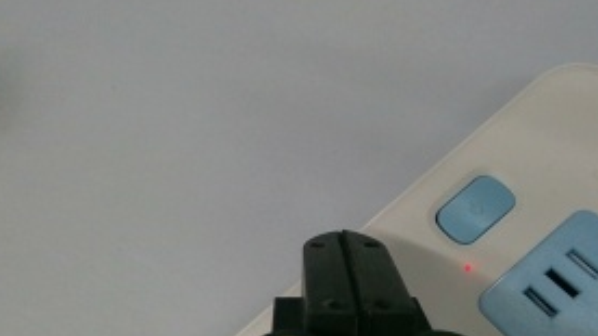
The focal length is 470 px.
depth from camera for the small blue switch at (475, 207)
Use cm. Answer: Roughly 11.2 centimetres.
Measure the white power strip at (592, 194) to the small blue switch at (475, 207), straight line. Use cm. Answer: Somewhere around 2.5 centimetres.
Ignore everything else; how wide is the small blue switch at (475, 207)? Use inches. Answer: I'd estimate 0.4 inches.
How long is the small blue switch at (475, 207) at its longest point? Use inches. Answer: About 0.7 inches, I think.
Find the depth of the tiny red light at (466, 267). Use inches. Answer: It's roughly 4.2 inches from the lens.
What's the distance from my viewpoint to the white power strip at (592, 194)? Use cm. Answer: Estimated at 10.6 centimetres.
